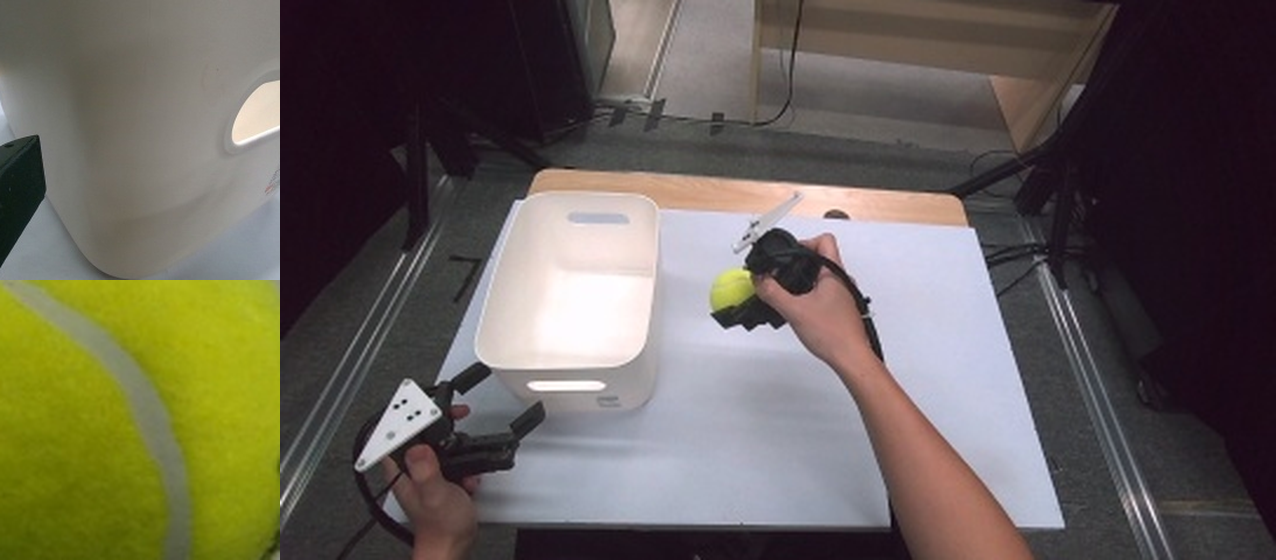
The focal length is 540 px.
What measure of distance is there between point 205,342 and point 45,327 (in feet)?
0.062

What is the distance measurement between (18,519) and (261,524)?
31 mm

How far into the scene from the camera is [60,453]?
6.2 centimetres

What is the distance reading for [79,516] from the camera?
64mm

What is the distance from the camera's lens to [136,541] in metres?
0.066

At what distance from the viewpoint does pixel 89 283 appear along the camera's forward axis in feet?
0.203

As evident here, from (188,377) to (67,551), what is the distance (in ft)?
0.082

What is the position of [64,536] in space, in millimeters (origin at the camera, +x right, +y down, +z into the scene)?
(-9, 14, 64)

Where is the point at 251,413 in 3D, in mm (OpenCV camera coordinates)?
(13, -1, 68)

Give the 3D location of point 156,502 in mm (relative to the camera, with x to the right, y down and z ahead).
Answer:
(1, 9, 65)

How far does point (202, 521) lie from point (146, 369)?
20 mm

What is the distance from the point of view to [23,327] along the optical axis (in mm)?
61

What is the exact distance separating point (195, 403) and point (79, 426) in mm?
13

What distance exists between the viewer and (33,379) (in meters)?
0.061

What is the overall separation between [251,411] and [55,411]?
24mm

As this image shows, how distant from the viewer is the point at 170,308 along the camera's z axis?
2.50 inches

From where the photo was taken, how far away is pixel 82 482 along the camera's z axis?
2.48 inches

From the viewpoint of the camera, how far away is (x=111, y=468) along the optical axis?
2.48 inches
